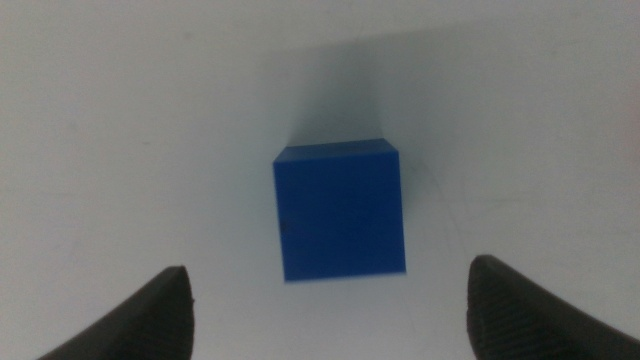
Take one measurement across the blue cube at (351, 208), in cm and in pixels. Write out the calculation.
True size ~ 4.7 cm
Endpoints: (278, 214), (401, 205)
Size in pixels = sqrt((401 - 278)**2 + (214 - 205)**2) = 123 px
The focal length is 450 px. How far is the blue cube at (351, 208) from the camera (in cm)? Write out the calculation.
Depth = focal length * true size / size in pixels = 450 * 4.7 / 123 = 17.2 cm
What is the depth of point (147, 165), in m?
0.22
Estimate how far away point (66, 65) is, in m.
0.21
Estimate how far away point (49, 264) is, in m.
0.23
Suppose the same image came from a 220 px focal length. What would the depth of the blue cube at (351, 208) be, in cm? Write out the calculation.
Depth = focal length * true size / size in pixels = 220 * 4.7 / 123 = 8.4 cm
